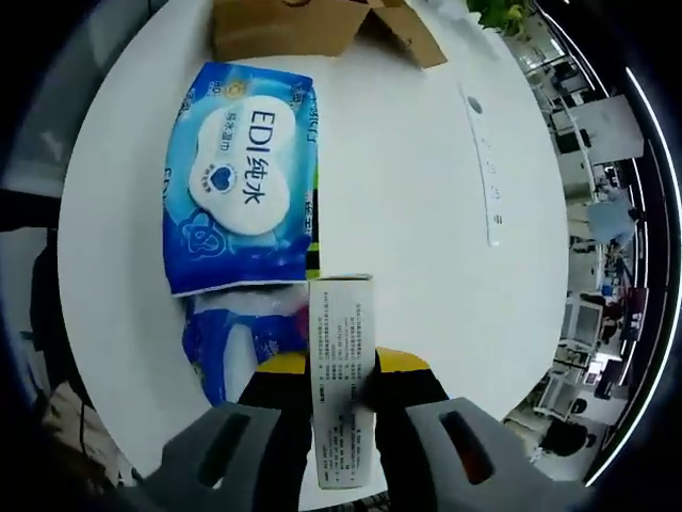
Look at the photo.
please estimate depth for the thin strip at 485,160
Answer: roughly 11.1 inches
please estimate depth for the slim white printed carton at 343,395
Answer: roughly 3.3 inches
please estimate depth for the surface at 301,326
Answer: roughly 5.6 inches
